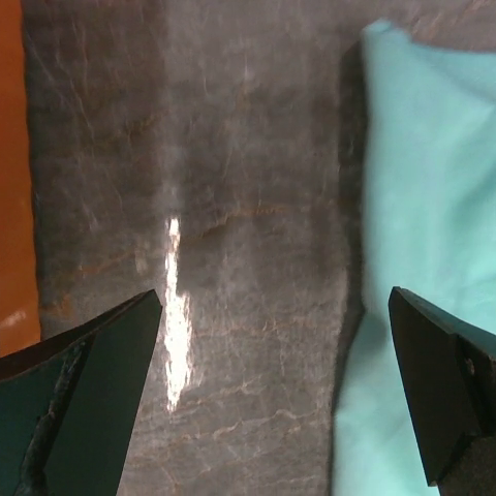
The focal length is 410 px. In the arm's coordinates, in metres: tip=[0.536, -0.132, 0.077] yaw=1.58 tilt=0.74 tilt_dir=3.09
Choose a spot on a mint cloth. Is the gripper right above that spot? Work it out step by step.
Mint cloth: at (484, 186)
Where the gripper would land: (268, 269)
Offset right in the picture ≈ 0.110 m
Offset up in the picture ≈ 0.042 m
Picture right, in the arm's axes = (cos(yaw), sin(yaw)) = (cos(1.58), sin(1.58)) = (-0.009, 1.000)
Picture up, in the arm's axes = (-sin(yaw), cos(yaw)) = (-1.000, -0.009)
Move = offset right × picture right + offset up × picture up = 0.110 × (-0.009, 1.000) + 0.042 × (-1.000, -0.009) = (-0.043, 0.110) m
Goal = tip + move = (0.536, -0.132) + (-0.043, 0.110) = (0.493, -0.022) m
Length of the move = √((-0.043)² + 0.110²) = 0.118 m
Lined up (within 0.02 m)? 0.118 ≥ 0.02, so no
